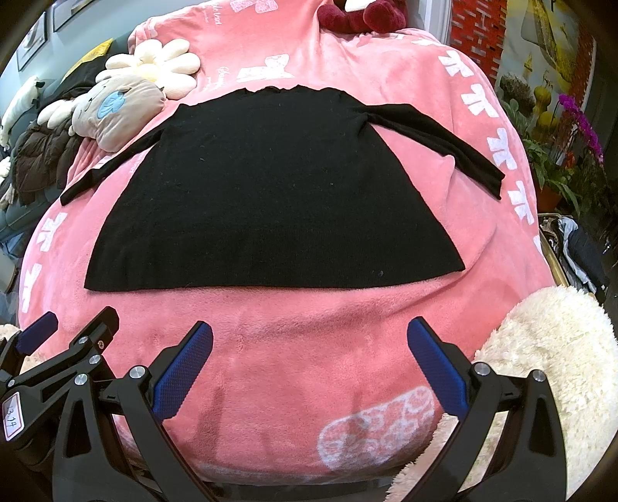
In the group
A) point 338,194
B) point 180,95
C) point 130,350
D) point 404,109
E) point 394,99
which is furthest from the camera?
point 180,95

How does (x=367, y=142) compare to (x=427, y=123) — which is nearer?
(x=367, y=142)

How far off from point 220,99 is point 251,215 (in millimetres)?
428

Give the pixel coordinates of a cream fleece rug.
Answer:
[556,355]

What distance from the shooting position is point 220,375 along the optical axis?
0.521ft

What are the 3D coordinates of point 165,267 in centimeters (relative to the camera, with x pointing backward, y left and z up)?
(-19.8, 13.9, -1.6)

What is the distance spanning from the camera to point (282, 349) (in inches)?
6.85

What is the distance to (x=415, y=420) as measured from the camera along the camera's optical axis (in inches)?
5.49

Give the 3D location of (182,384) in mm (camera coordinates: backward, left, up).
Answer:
(-74, 51, -53)

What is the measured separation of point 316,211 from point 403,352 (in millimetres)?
152

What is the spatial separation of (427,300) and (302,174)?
0.189 m

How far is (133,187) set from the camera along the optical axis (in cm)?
26.1

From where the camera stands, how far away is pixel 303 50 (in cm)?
76.3

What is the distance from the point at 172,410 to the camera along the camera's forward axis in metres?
0.060

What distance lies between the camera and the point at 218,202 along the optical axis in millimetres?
237

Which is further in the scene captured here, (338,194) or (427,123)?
(427,123)

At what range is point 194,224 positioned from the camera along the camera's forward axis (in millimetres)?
222

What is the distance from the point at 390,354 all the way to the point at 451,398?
116 mm
